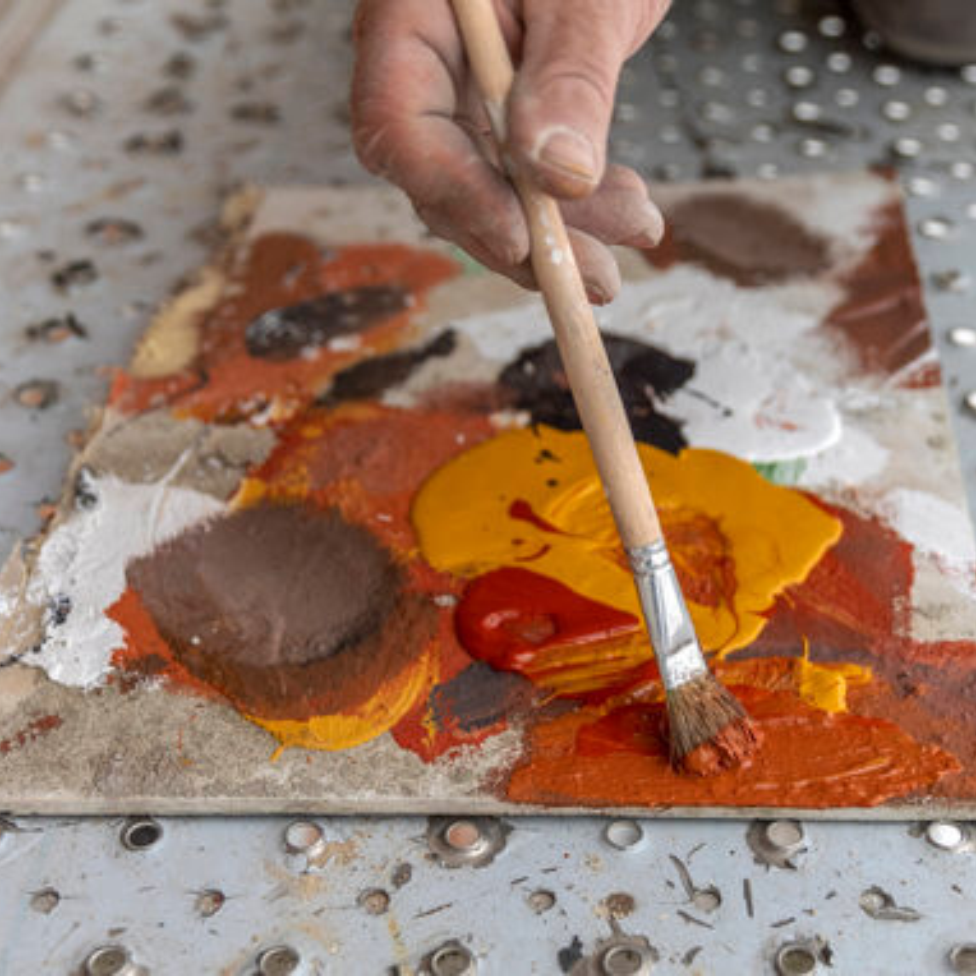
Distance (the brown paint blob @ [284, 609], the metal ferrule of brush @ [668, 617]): 0.117 meters.
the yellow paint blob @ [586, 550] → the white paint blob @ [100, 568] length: 0.146 meters.
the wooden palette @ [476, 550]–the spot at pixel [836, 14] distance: 0.399 meters.
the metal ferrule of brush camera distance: 0.579 meters.
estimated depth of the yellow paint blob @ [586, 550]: 0.636 meters.
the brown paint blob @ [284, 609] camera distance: 0.629 meters.
